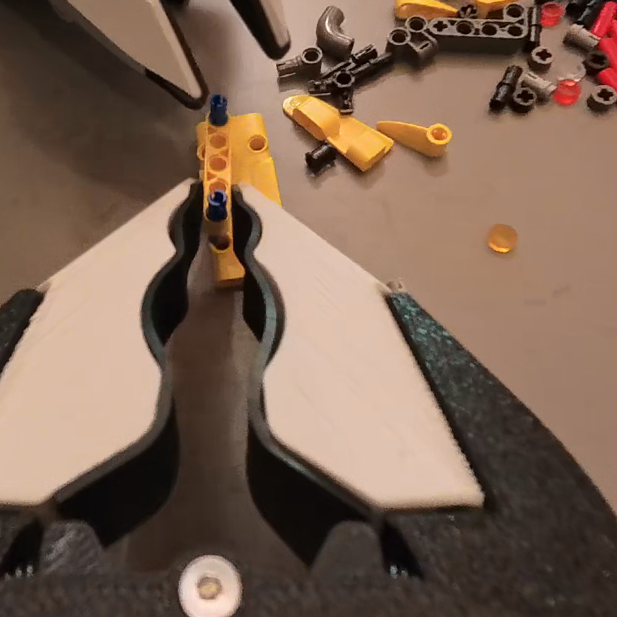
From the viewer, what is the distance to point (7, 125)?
0.180 metres

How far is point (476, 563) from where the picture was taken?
65mm

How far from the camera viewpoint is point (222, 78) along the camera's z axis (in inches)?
7.37

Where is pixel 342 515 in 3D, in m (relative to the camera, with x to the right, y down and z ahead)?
(0.003, 0.025, 0.072)

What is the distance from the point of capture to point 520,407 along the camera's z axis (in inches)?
3.27

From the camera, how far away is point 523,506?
0.071 m

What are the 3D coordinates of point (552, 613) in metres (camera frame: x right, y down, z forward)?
(0.023, 0.029, 0.063)

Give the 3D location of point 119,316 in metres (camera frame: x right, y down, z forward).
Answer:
(-0.032, 0.001, 0.087)

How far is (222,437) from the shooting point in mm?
156

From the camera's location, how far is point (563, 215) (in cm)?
17.7

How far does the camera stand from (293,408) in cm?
7.8

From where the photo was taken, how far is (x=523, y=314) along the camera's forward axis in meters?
0.169
